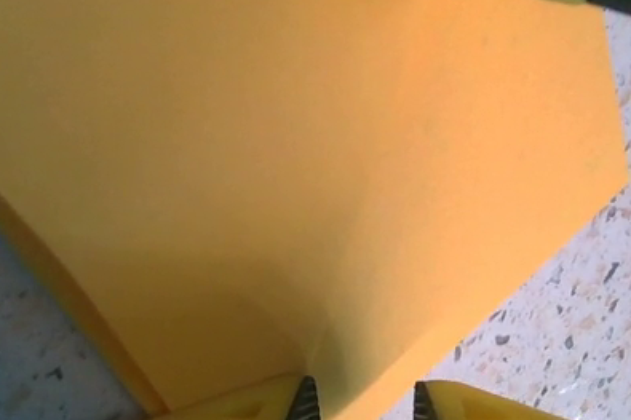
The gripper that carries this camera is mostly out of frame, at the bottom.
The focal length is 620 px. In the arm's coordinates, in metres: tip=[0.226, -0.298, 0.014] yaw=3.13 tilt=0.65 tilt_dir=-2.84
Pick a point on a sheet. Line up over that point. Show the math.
Sheet: at (289, 120)
Going straight down, the gripper lands at: (341, 393)
Gap right in the picture ≈ -0.008 m
Gap up in the picture ≈ 0.044 m
Picture right, in the arm's axes = (cos(yaw), sin(yaw)) = (cos(3.13), sin(3.13)) = (-1.000, 0.012)
Picture up, in the arm's axes = (-sin(yaw), cos(yaw)) = (-0.012, -1.000)
Move = gap right × picture right + gap up × picture up = -0.008 × (-1.000, 0.012) + 0.044 × (-0.012, -1.000) = (0.007, -0.044) m
Target = tip + move = (0.226, -0.298) + (0.007, -0.044) = (0.233, -0.342) m
Distance to move = √(0.007² + (-0.044)²) = 0.045 m
Lined up before moving (within 0.02 m)? 0.045 ≥ 0.02, so no
